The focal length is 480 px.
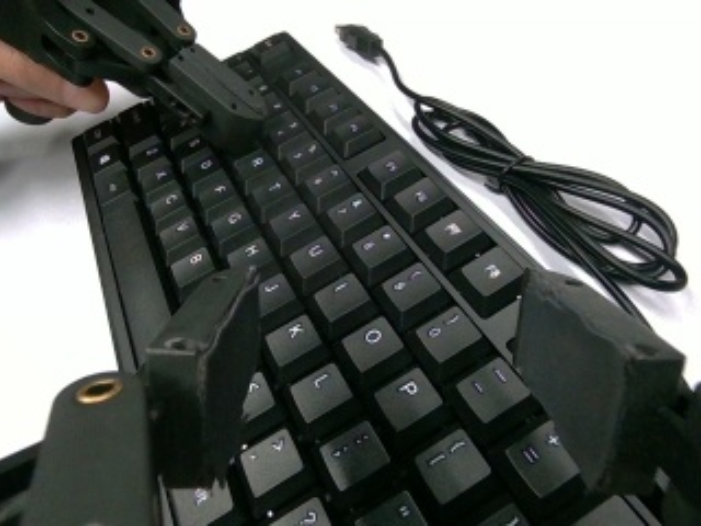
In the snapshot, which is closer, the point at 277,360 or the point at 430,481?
the point at 430,481

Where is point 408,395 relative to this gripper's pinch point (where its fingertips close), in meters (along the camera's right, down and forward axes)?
(0.008, 0.028, 0.011)

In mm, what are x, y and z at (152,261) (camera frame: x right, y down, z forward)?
(-73, 0, 175)

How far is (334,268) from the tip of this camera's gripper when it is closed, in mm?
44

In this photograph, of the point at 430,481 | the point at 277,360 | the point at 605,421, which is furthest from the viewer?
the point at 277,360

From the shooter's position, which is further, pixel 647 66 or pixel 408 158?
pixel 647 66

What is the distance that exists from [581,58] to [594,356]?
204 mm

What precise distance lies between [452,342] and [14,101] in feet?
0.786

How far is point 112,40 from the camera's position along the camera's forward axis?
7.31 inches

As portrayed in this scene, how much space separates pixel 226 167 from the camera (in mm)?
202

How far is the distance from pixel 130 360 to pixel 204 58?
13.1 centimetres

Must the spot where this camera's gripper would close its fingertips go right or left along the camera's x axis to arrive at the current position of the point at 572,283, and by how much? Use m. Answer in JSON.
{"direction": "right", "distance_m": 0.035}

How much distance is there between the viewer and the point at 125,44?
0.188m

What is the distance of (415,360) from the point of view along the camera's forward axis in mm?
134

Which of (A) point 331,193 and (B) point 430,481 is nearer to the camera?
(B) point 430,481

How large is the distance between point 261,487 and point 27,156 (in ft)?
0.823

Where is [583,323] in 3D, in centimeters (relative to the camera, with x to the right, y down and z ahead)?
(3.7, 1.0, 7.6)

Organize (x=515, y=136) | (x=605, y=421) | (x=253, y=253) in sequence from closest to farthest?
(x=605, y=421) → (x=253, y=253) → (x=515, y=136)

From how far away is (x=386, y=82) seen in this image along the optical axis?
0.246 metres

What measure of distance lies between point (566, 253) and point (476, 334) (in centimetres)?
5.6

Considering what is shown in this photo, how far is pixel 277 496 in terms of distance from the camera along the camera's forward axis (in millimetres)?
117

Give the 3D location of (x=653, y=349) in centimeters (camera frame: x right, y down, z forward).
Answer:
(4.2, 1.2, 6.7)

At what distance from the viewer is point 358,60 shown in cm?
26.3

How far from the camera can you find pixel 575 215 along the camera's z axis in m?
0.164

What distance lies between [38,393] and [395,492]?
13.7 cm

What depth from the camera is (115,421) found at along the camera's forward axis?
58mm

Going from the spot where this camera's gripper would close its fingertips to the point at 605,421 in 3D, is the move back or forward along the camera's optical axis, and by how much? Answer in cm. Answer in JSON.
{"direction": "back", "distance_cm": 4.2}
